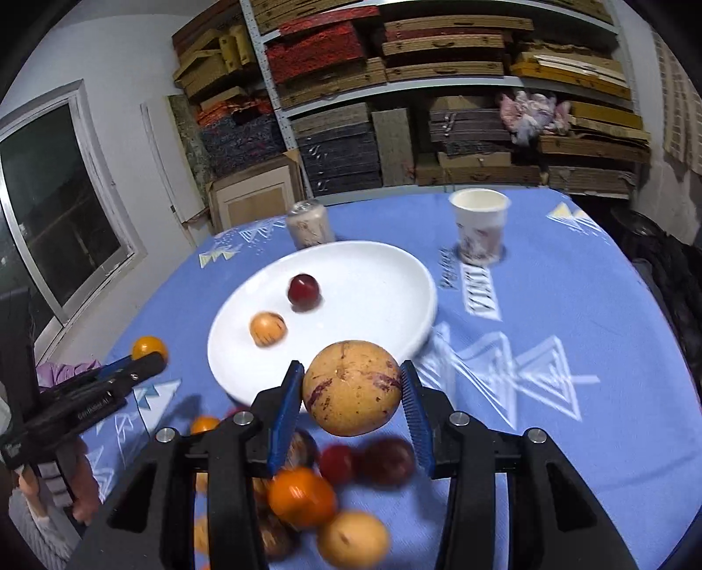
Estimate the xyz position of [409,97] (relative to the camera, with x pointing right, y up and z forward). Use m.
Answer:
(0.269, 0.960, 1.005)

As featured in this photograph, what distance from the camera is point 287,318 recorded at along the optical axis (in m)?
0.32

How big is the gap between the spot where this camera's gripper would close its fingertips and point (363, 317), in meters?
0.16

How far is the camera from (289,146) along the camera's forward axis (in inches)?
48.02

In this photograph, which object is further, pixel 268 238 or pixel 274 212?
pixel 274 212

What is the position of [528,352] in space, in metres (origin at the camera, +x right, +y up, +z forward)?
(0.162, -0.049, 0.207)

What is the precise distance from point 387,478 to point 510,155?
1.34 m

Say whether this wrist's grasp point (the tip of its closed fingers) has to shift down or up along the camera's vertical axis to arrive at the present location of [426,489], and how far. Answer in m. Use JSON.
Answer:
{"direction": "down", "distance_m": 0.096}

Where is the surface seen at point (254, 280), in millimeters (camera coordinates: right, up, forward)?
(-137, 26, 361)

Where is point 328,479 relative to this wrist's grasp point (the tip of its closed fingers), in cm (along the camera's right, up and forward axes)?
(-1.8, -8.9, 2.9)

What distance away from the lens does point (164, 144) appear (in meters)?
1.07

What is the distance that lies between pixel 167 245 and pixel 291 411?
156.8cm

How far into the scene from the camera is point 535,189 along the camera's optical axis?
434 millimetres

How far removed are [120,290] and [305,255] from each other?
1252 millimetres

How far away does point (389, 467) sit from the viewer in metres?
0.15

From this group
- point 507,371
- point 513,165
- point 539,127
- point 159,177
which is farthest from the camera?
point 159,177

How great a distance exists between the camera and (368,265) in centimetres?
35.2

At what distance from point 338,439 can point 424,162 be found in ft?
4.47

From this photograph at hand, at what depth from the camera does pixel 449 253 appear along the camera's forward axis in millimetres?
355

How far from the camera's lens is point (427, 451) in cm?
6.7

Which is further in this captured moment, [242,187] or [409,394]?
[242,187]

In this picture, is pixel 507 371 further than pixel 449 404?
Yes

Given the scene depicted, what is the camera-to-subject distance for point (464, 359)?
22.3 centimetres

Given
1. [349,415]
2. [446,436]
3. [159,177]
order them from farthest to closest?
[159,177] → [349,415] → [446,436]

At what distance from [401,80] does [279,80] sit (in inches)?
21.73

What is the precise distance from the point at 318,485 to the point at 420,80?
132.7 centimetres

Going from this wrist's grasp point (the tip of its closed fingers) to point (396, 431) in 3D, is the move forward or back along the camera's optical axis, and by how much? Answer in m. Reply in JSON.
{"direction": "forward", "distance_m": 0.063}
